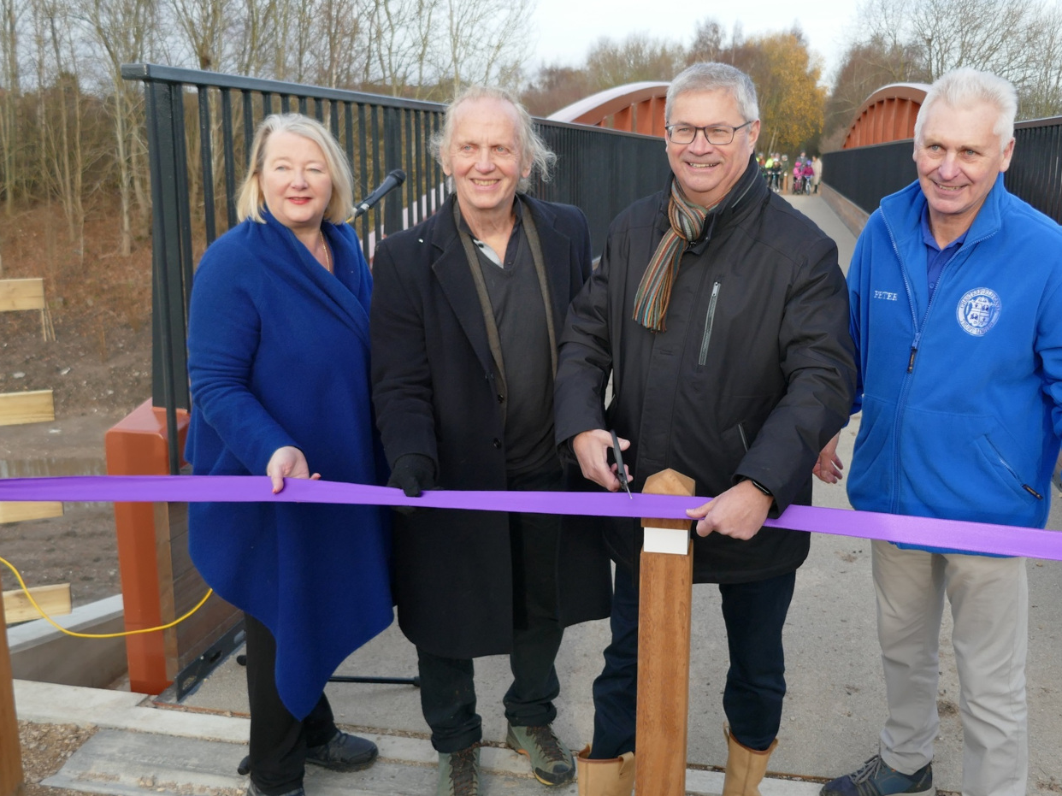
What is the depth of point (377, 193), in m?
3.090
